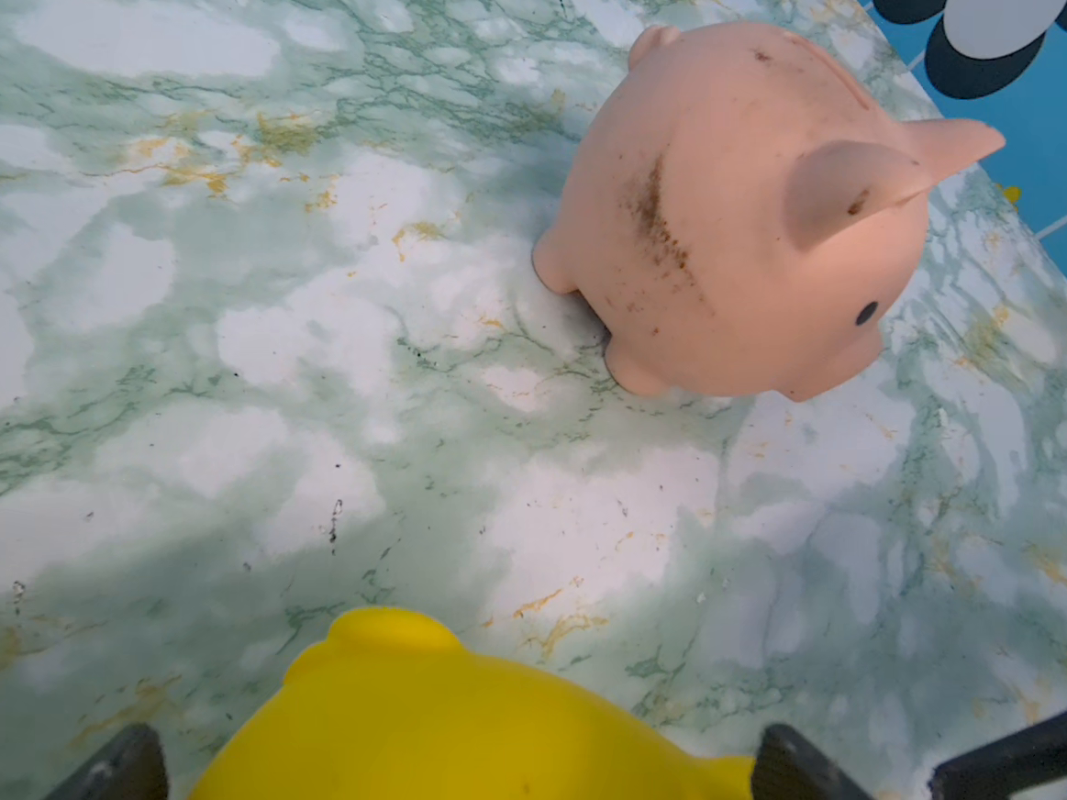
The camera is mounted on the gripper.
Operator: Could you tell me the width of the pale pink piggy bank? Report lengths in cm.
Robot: roughly 10.3cm
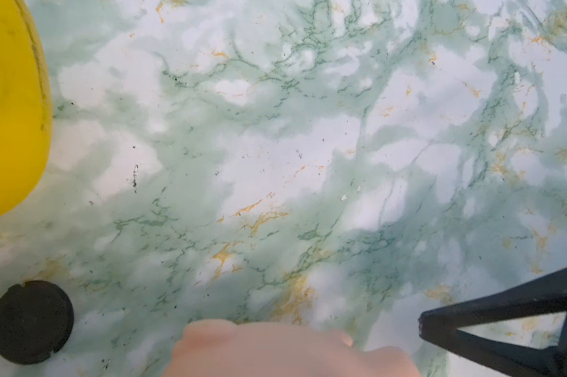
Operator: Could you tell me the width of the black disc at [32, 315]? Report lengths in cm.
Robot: roughly 3.5cm
